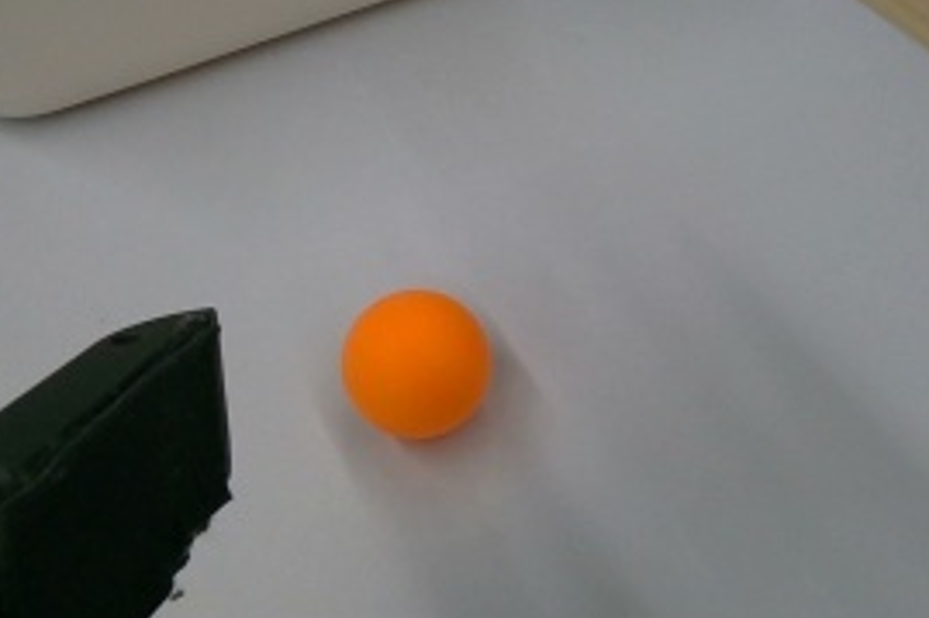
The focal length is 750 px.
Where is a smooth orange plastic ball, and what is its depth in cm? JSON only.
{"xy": [416, 350], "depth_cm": 18.7}
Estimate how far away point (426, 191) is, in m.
0.265
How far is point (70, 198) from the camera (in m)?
0.261
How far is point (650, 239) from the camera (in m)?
0.253
